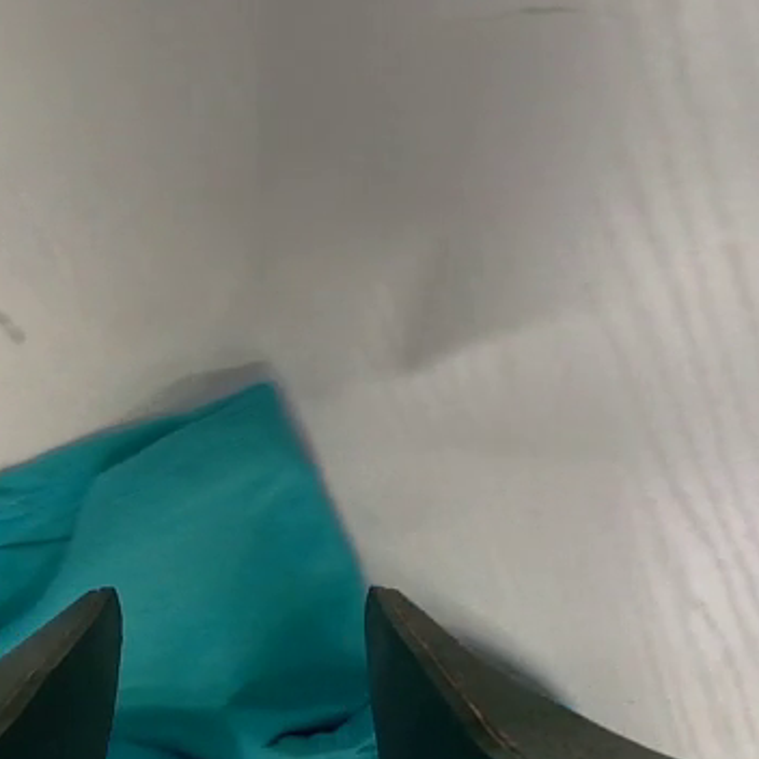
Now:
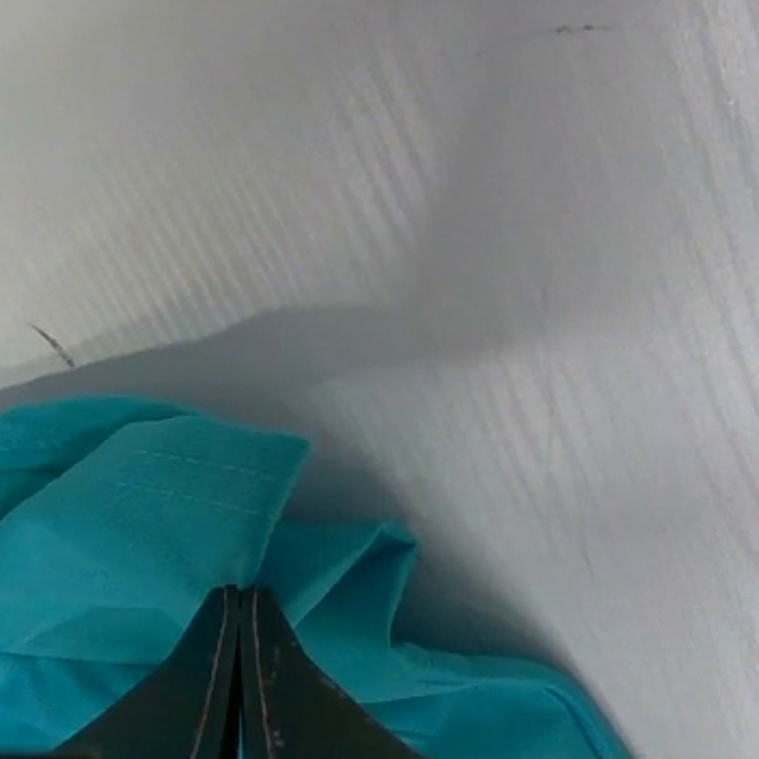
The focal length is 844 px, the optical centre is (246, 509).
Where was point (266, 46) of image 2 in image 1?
[219, 12]
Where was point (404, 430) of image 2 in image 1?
[361, 403]
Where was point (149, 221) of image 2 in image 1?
[95, 193]
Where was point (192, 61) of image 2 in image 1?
[139, 25]
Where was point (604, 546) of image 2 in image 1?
[553, 509]
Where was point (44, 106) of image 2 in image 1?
out of view
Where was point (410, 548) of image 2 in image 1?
moved
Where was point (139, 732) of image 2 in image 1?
on the gripper
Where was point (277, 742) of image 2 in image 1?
on the gripper
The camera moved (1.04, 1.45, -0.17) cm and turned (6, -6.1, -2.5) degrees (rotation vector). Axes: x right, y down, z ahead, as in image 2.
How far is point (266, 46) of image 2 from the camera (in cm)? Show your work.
In image 1: (219, 12)
Lens distortion: small
Corrected for the turn = (219, 12) rotated by (-6, 6.1, 2.5) degrees = (327, 124)
Parallax in y = 124 - 46 = 78 px
Pixels from centre = 124 - 509 = -385 px
Depth = (focal length * move down - pixels from centre * move ahead) / parallax = (844 * 1.45 - (-385) * (-0.17)) / 78 = (1223.8 - 65.45) / 78 = 1158.35 / 78 = 14.9 cm
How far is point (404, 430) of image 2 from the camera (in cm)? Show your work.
In image 1: (361, 403)
Lens distortion: small
Corrected for the turn = (361, 403) rotated by (-6, 6.1, 2.5) degrees = (456, 498)
Parallax in y = 498 - 430 = 68 px
Pixels from centre = 498 - 509 = -11 px
Depth = (focal length * move down - pixels from centre * move ahead) / parallax = (844 * 1.45 - (-11) * (-0.17)) / 68 = (1223.8 - 1.87) / 68 = 1221.93 / 68 = 18.0 cm
